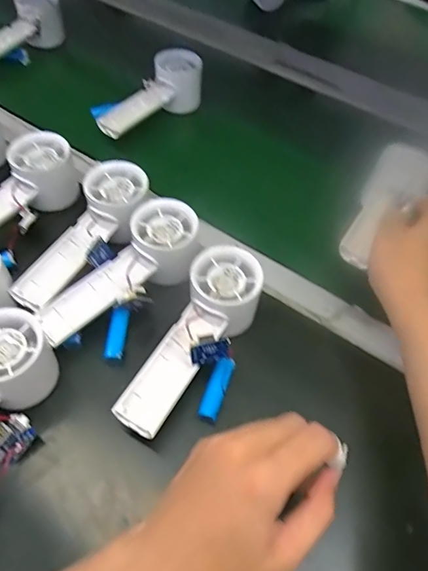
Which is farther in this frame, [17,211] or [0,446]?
[17,211]

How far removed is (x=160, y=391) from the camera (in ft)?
1.094

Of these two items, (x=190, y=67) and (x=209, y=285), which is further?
(x=190, y=67)

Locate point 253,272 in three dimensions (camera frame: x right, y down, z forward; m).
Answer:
(0.032, -0.010, 0.361)

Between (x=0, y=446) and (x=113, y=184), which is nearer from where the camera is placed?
(x=0, y=446)

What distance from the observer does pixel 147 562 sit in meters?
0.228

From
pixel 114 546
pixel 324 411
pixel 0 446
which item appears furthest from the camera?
pixel 324 411

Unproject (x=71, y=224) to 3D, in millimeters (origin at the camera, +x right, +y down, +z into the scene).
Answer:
(-129, -56, 404)

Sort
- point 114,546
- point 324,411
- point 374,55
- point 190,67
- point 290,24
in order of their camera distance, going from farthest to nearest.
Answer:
point 374,55
point 290,24
point 190,67
point 324,411
point 114,546

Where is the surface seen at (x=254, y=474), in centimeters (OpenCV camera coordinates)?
(2.1, 9.5, 22.4)

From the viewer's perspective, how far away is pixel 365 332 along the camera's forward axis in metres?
0.396

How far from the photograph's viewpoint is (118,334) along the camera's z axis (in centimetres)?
36.3

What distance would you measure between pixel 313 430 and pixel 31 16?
67.8cm

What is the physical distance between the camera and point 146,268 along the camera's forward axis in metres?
0.379

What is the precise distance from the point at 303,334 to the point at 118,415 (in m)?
0.182

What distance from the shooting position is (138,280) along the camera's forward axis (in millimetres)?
377

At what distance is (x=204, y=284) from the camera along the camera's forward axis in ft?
1.165

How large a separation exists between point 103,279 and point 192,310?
85mm

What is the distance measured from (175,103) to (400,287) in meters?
0.384

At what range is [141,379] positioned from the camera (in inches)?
12.88

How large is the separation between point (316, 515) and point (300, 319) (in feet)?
0.620

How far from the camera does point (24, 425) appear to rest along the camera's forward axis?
0.314 metres

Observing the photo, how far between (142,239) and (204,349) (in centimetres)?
11.7
